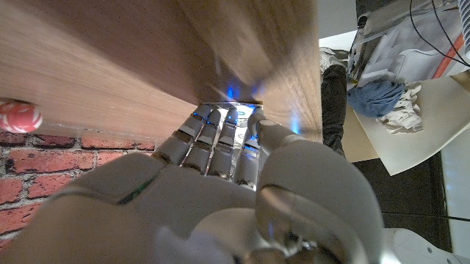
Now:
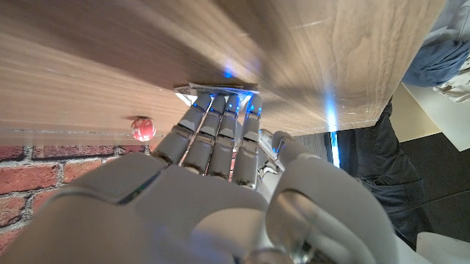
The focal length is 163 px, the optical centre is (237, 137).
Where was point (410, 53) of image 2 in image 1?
[310, 70]
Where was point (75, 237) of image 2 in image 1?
on the gripper
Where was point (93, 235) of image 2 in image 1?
on the gripper
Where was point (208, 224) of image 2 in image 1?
moved
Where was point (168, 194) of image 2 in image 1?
moved
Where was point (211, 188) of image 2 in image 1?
moved
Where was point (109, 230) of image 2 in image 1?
on the gripper
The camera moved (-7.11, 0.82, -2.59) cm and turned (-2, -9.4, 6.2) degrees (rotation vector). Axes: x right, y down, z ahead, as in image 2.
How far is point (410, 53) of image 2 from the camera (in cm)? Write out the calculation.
Same point in image 1: (310, 70)
Lens distortion: small, but non-square pixels can throw off triangulation
Depth: about 12.5 cm
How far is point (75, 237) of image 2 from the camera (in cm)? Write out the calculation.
Same point in image 1: it moves with the camera, so can't triangulate
Depth: about 4.5 cm
